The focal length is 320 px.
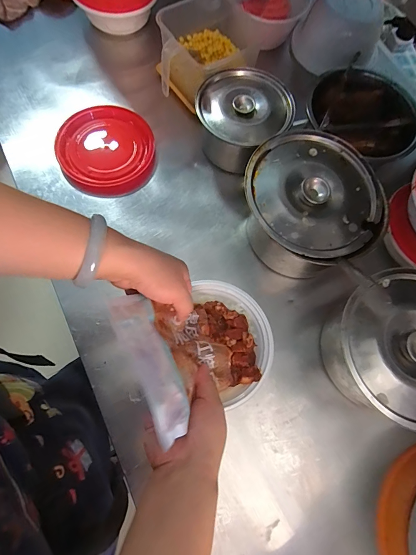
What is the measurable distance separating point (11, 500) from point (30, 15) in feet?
2.77

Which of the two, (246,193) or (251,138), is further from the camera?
(251,138)

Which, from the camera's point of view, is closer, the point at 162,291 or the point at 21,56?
the point at 162,291

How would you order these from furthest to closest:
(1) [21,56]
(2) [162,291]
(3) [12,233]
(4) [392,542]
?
1. (1) [21,56]
2. (4) [392,542]
3. (2) [162,291]
4. (3) [12,233]

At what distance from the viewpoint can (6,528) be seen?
16.7 centimetres

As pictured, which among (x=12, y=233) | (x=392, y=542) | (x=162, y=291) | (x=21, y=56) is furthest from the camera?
(x=21, y=56)

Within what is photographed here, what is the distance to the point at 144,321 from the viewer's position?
295mm

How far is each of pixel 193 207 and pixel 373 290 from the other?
0.30 metres

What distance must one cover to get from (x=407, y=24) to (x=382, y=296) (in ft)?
2.28

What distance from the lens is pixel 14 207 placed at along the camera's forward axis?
0.24 metres

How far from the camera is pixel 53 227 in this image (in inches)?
10.25

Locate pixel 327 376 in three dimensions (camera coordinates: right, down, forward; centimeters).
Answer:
(17.9, 14.8, 47.6)

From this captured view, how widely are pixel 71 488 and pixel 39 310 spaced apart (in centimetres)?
54.8

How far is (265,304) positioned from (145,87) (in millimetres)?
594

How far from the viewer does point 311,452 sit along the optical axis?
17.27 inches

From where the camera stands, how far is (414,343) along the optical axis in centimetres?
39.8

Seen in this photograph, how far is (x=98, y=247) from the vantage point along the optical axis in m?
0.27

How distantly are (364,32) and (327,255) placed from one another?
0.51 meters

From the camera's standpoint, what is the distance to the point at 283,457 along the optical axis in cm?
43.3

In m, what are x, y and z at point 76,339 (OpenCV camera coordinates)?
(-0.191, 0.090, 0.461)

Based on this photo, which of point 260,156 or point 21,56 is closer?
point 260,156

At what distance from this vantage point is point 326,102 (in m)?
0.57

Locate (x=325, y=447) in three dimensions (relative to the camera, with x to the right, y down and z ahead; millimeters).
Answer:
(163, 235, 441)
